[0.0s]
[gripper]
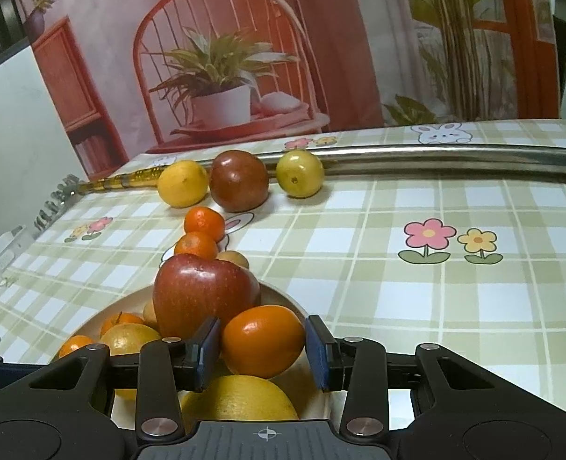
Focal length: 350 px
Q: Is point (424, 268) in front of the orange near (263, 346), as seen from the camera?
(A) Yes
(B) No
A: (B) No
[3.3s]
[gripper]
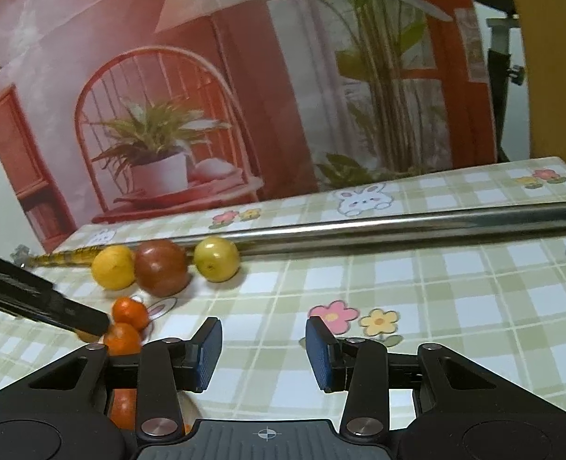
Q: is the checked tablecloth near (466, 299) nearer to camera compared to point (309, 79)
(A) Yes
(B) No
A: (A) Yes
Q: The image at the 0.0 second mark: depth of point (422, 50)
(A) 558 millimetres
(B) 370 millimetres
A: (A) 558 millimetres
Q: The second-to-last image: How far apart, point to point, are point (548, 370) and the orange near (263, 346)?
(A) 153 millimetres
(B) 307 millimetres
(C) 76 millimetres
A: (A) 153 millimetres
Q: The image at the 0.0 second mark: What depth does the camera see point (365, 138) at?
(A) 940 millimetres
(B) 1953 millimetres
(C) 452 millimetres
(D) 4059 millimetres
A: (C) 452 millimetres
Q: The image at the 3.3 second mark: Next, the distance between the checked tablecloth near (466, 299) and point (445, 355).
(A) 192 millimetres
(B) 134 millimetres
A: (A) 192 millimetres
